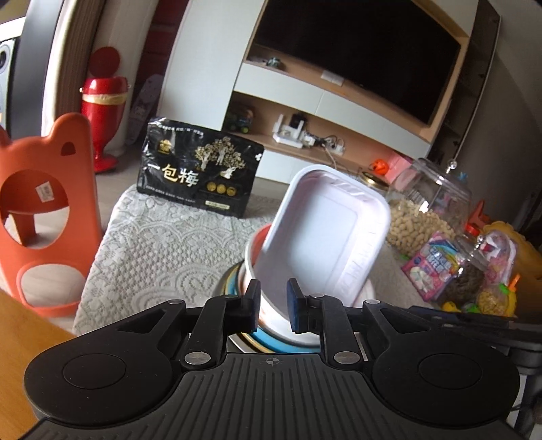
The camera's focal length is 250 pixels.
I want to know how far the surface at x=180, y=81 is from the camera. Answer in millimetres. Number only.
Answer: 1355
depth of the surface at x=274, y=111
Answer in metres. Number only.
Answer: 1.875
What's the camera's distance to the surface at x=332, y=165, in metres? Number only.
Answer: 1.912
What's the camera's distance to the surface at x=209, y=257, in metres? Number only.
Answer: 0.409
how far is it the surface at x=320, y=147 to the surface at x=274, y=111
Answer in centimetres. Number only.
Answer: 51.6
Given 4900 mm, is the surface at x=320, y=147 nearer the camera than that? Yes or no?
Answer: Yes
